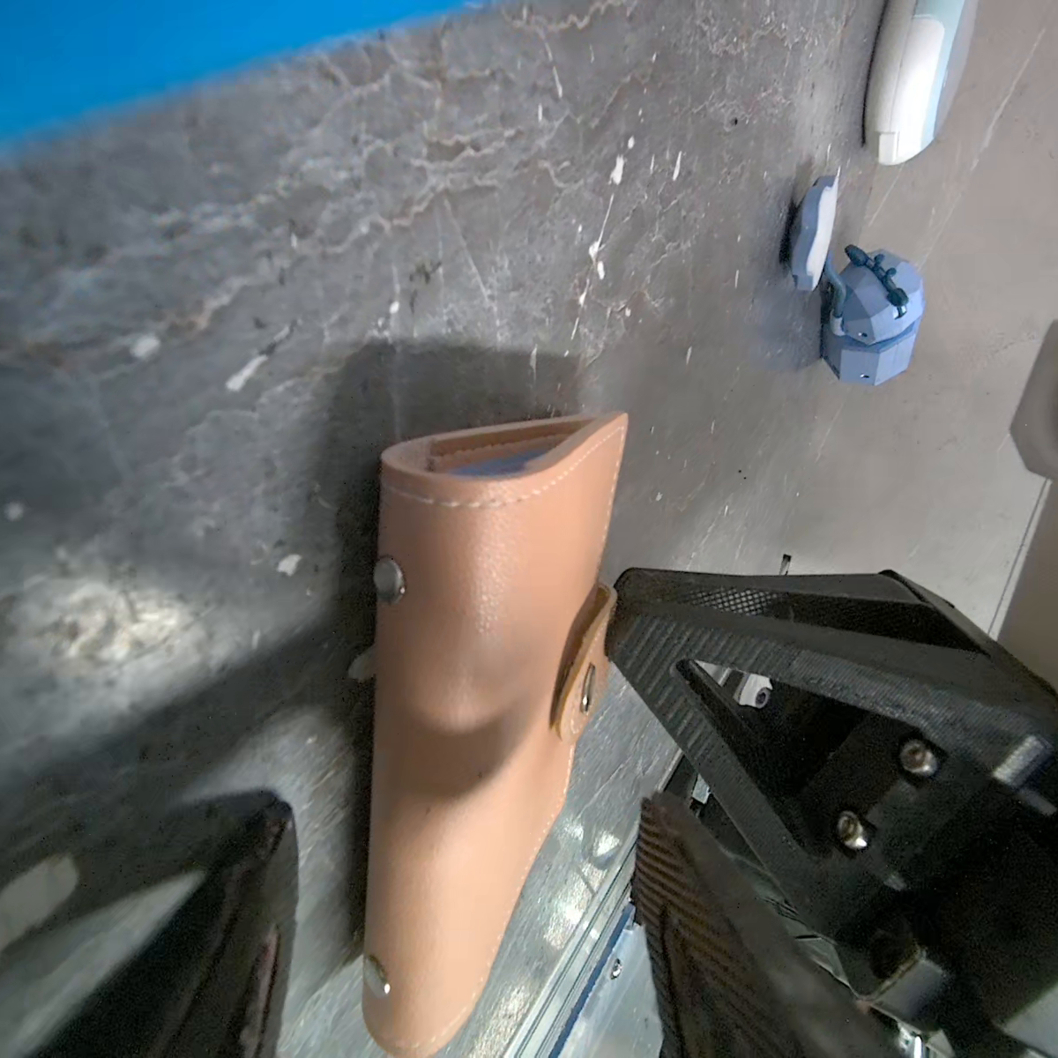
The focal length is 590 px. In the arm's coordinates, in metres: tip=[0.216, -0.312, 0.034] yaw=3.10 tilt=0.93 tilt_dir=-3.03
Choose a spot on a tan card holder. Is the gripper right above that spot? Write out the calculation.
Tan card holder: pixel (480, 697)
Spot straight below the gripper: (440, 824)
Error right in the image ≈ 0.006 m
Error up in the image ≈ 0.022 m
Image right, in the arm's axes = (cos(yaw), sin(yaw)) = (cos(3.10), sin(3.10)) = (-0.999, 0.042)
Image up, in the arm's axes = (-sin(yaw), cos(yaw)) = (-0.042, -0.999)
Move = error right × image right + error up × image up = 0.006 × (-0.999, 0.042) + 0.022 × (-0.042, -0.999) = (-0.007, -0.022) m
New position = tip + move = (0.216, -0.312) + (-0.007, -0.022) = (0.209, -0.334) m
Length of the move = √((-0.007)² + (-0.022)²) = 0.023 m
Lined up (within 0.02 m)? 0.023 ≥ 0.02, so no
